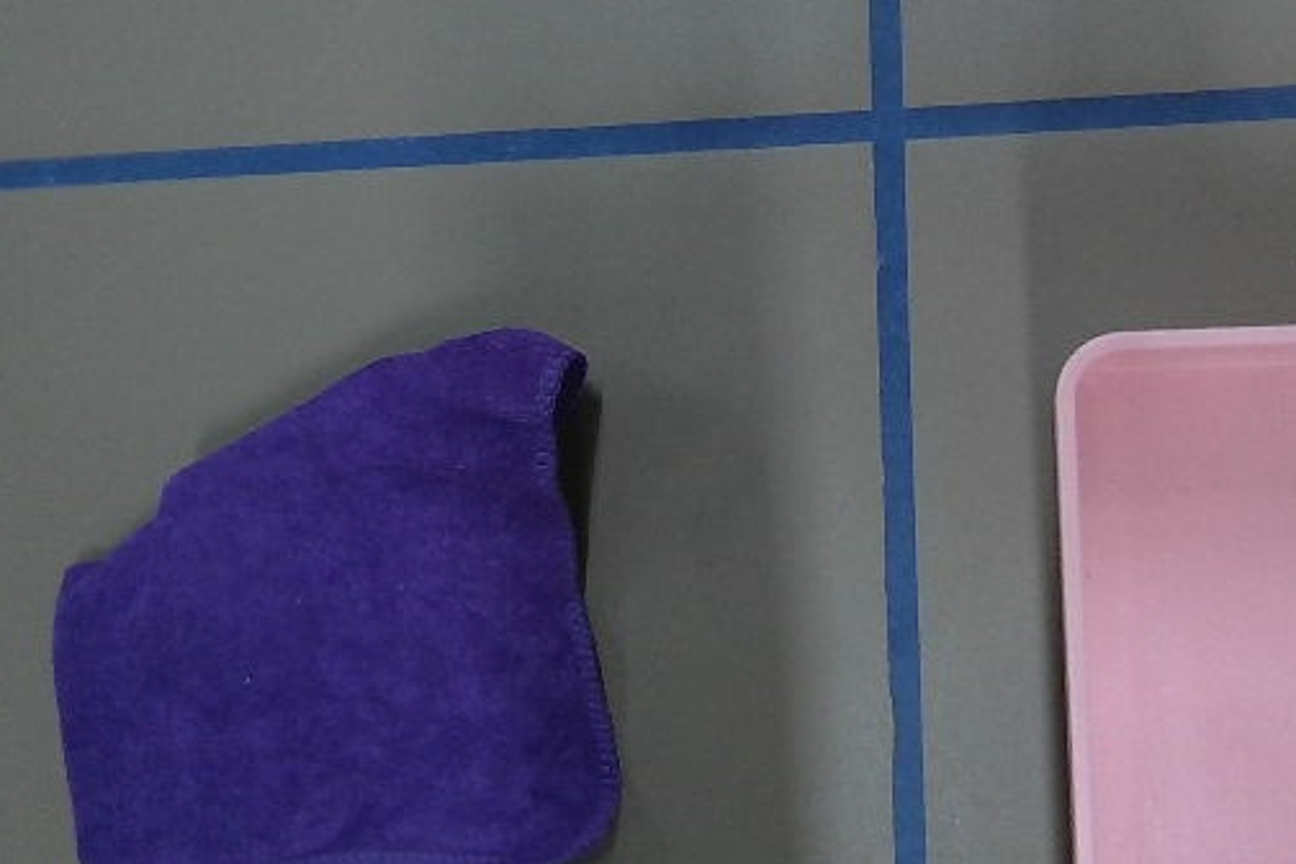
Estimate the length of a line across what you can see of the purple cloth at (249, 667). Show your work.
Real span ≈ 18.7 cm
Edge pixels: (54, 684), (593, 639)
Apparent span = √((593 - 54)² + (684 - 639)²) = 541 px
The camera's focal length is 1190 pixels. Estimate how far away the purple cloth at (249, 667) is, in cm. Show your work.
Distance from the camera = focal length · real span / apparent span = 1190 · 18.7 / 541 = 41.1 cm
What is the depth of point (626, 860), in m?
0.392
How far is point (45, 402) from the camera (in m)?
0.415
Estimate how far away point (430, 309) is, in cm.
39.9
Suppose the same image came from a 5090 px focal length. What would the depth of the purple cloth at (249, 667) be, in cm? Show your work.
Distance from the camera = focal length · real span / apparent span = 5090 · 18.7 / 541 = 175.9 cm
